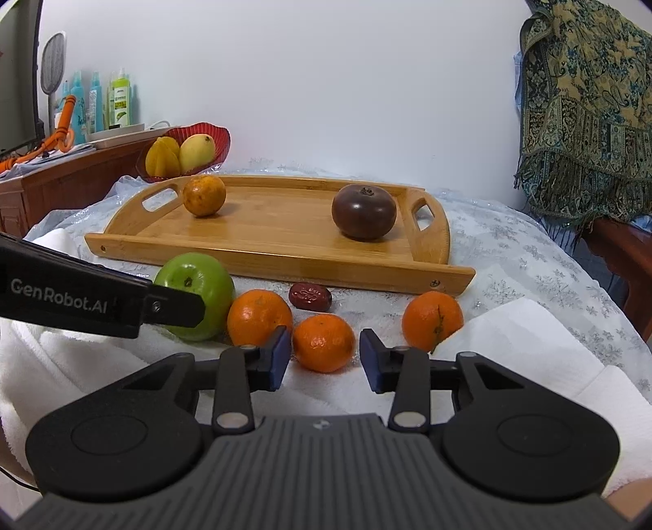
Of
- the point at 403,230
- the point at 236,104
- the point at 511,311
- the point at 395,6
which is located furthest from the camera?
the point at 236,104

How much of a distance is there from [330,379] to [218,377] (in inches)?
3.94

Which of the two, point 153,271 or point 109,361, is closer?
point 109,361

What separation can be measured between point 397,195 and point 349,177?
1.031 ft

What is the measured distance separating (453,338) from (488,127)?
67.5 cm

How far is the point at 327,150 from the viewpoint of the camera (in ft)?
2.406

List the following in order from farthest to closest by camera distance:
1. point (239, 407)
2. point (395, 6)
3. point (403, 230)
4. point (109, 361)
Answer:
1. point (395, 6)
2. point (403, 230)
3. point (109, 361)
4. point (239, 407)

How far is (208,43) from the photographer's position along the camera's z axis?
64.1 centimetres

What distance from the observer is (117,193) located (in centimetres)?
47.5

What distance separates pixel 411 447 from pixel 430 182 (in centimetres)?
75.0

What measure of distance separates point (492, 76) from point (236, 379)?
80.8 cm

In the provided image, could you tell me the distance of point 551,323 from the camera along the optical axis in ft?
0.632

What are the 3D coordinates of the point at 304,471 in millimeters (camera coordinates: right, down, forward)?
(-3, 36, 43)

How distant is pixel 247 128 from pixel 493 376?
81.3 centimetres

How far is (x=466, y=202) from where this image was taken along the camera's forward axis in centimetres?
51.5

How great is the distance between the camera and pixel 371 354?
0.362ft

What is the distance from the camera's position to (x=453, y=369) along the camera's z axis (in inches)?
3.42

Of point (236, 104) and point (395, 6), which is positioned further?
point (236, 104)

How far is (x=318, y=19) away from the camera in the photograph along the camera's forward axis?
0.576 m

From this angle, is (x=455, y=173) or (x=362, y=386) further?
(x=455, y=173)

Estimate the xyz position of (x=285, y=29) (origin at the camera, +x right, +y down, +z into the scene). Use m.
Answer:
(-0.097, -0.585, 0.601)

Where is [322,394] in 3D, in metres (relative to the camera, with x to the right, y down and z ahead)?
(0.000, 0.073, 0.153)

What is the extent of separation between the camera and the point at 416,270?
0.218 metres
